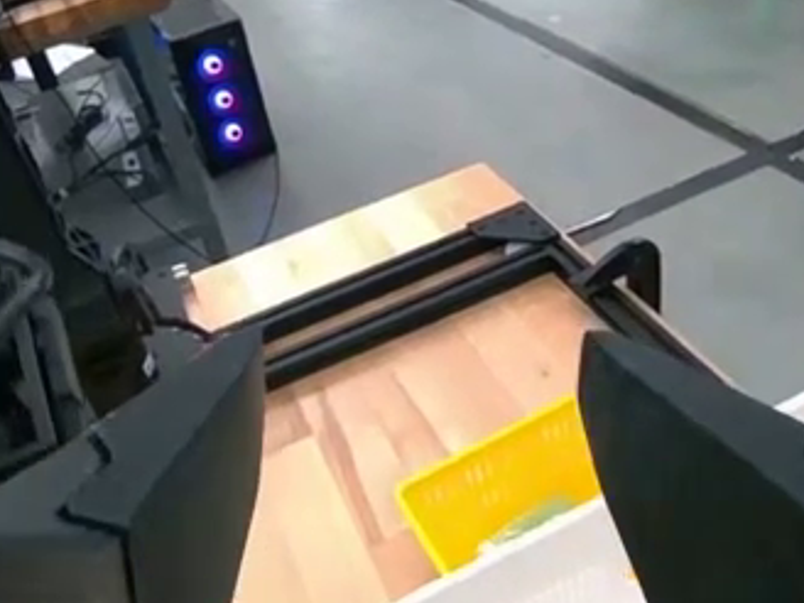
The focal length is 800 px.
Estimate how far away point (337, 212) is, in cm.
226.4
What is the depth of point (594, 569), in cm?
26.5
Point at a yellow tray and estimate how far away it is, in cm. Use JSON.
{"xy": [525, 469], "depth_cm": 48.7}
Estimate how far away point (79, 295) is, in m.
0.540
